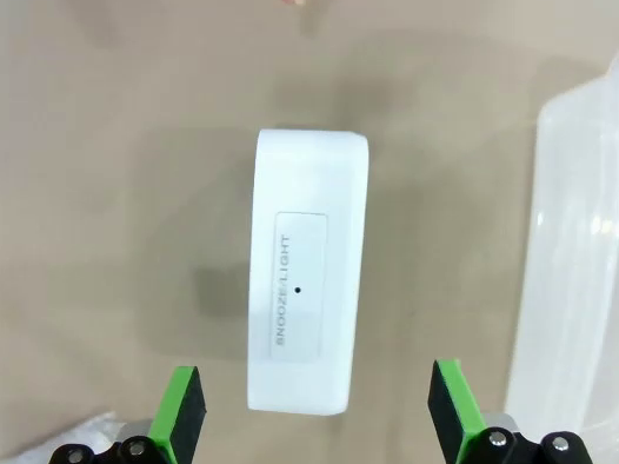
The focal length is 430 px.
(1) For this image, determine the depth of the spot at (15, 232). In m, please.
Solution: Estimated at 0.23 metres.
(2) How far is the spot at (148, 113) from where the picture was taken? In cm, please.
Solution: The depth is 23 centimetres.
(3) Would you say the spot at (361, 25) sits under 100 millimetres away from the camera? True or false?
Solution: false
